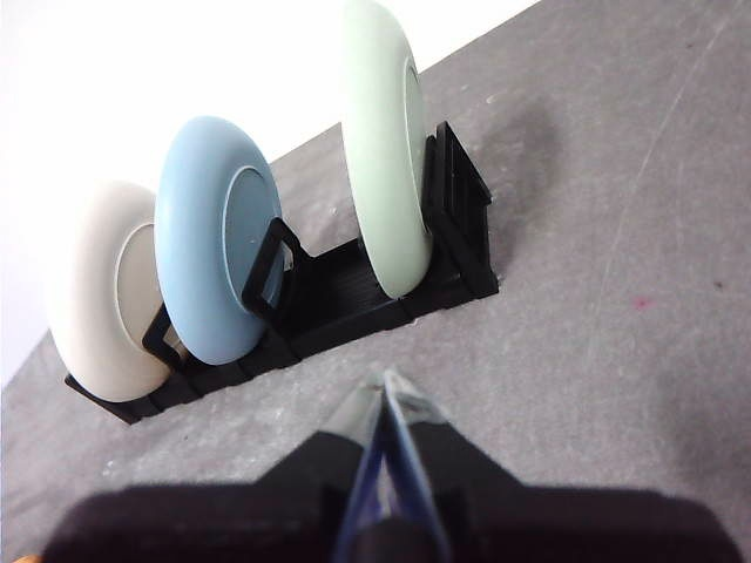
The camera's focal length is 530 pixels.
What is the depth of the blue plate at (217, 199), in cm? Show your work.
Physical span ≈ 17.7 cm
Edges: (197, 357), (230, 124)
Span in the image = √((230 - 197)² + (357 - 124)²) = 235 px
Depth = focal length · physical span / span in the image = 530 · 17.7 / 235 = 39.9 cm
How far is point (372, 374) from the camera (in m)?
0.380
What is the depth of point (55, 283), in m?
0.392
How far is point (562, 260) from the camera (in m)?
0.347
